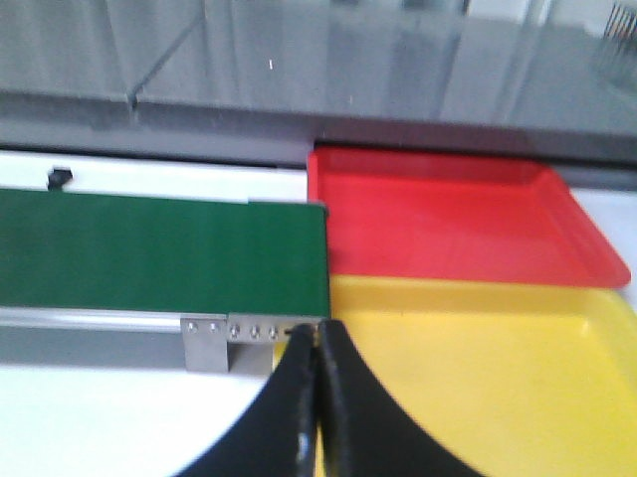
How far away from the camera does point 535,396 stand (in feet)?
1.33

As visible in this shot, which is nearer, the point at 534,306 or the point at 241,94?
the point at 534,306

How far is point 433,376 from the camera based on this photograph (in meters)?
0.41

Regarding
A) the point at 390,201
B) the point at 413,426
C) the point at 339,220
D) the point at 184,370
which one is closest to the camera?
the point at 413,426

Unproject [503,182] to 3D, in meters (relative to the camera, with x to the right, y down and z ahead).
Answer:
(0.250, -0.060, 0.658)

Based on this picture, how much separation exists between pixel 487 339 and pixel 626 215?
0.32 m

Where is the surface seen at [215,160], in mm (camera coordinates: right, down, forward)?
(-133, -89, 653)

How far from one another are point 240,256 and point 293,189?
0.747 feet

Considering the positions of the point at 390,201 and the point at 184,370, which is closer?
the point at 184,370

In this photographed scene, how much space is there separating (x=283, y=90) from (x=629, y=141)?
1.439 feet

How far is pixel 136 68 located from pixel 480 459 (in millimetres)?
608

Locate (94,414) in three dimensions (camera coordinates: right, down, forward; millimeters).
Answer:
(-164, 139, 366)

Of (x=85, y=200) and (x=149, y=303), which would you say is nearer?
(x=149, y=303)

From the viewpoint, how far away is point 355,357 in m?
0.10

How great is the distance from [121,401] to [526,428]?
12.24 inches

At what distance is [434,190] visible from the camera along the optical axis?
639mm

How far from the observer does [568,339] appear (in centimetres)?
45.6

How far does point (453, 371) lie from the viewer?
41.8 cm

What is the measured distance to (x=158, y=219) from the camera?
441 mm

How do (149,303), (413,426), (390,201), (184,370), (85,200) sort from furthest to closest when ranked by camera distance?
(390,201) > (85,200) > (184,370) > (149,303) > (413,426)

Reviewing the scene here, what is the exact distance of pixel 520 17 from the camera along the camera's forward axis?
3.582 ft

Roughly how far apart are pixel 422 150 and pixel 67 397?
1.583 feet

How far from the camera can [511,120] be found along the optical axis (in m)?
0.62
